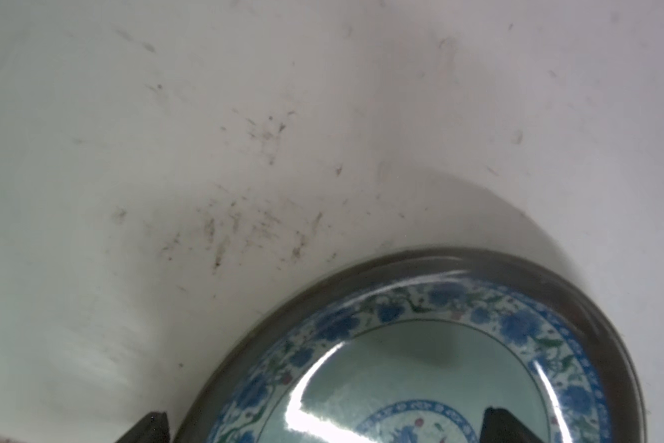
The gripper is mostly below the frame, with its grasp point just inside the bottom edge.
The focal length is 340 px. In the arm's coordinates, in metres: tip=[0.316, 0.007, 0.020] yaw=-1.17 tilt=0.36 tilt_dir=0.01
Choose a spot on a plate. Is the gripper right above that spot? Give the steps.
Plate: at (326, 441)
Where the gripper would land: (320, 410)
Error right in the image ≈ 0.002 m
Error up in the image ≈ -0.011 m
Image right, in the arm's axes = (cos(yaw), sin(yaw)) = (cos(-1.17), sin(-1.17)) = (0.390, -0.921)
Image up, in the arm's axes = (-sin(yaw), cos(yaw)) = (0.921, 0.390)
Move = error right × image right + error up × image up = 0.002 × (0.390, -0.921) + (-0.011) × (0.921, 0.390) = (-0.009, -0.006) m
Target = tip + move = (0.316, 0.007) + (-0.009, -0.006) = (0.307, 0.001) m
Distance to move = √((-0.009)² + (-0.006)²) = 0.011 m
Lined up (within 0.02 m)? 0.011 < 0.02, so yes
